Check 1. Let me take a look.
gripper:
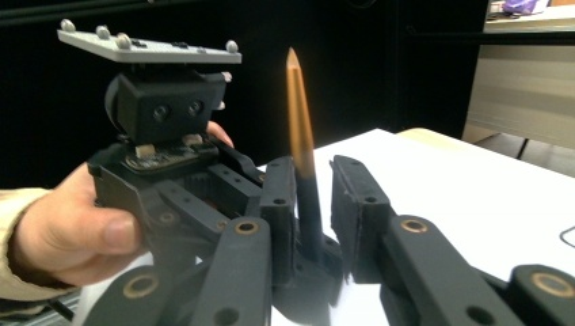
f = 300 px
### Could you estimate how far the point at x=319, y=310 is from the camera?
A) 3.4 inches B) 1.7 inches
A

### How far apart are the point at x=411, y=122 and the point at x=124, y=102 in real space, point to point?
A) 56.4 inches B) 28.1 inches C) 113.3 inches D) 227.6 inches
A

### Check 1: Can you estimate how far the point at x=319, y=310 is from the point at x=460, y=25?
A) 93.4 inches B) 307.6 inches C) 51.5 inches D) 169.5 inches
C

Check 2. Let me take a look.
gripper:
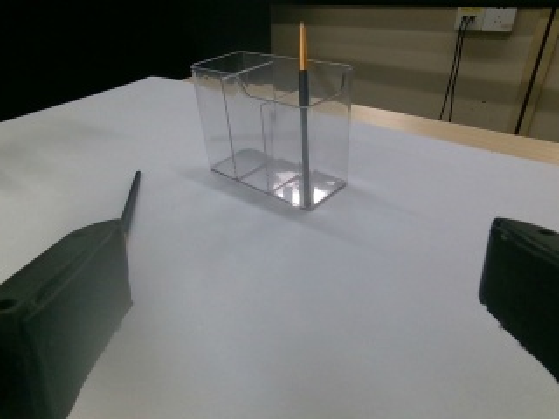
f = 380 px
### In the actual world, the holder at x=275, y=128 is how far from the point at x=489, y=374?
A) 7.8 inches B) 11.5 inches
A

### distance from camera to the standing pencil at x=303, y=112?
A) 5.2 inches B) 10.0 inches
B

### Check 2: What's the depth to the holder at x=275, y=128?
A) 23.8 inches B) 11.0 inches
B

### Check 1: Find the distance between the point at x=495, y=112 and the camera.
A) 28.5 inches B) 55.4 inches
B

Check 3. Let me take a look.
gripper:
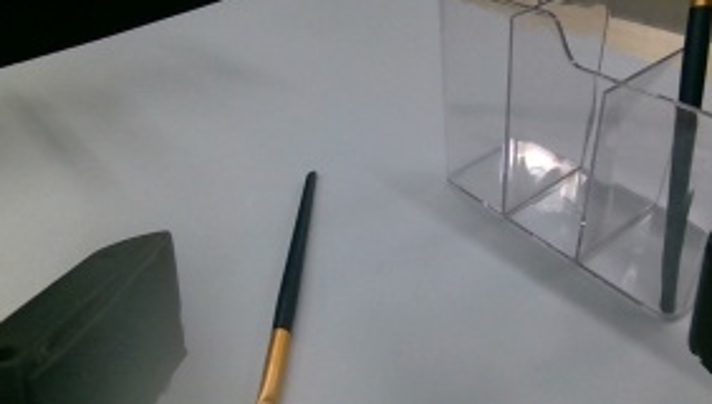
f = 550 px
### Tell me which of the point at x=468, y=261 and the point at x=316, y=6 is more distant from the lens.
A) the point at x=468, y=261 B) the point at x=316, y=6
B

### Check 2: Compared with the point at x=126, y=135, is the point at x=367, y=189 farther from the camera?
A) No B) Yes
A

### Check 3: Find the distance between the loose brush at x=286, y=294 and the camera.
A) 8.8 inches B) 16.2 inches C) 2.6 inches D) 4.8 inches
A

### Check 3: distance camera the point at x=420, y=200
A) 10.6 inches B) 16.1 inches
A

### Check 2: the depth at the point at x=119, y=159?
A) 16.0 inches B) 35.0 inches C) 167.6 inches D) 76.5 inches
A

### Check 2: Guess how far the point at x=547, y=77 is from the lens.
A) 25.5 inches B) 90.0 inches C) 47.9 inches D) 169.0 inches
C

